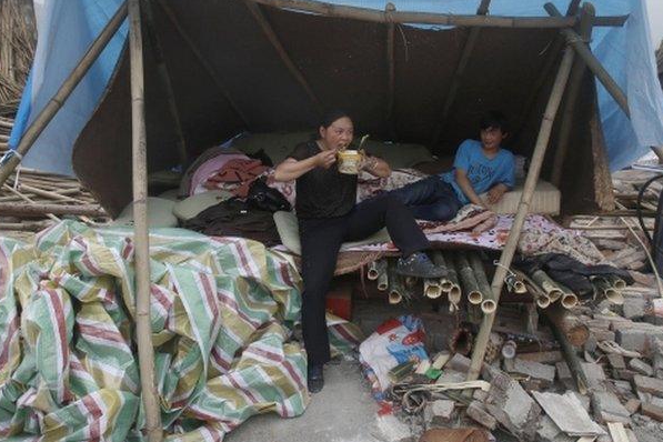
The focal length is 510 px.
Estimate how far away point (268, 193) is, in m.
4.234
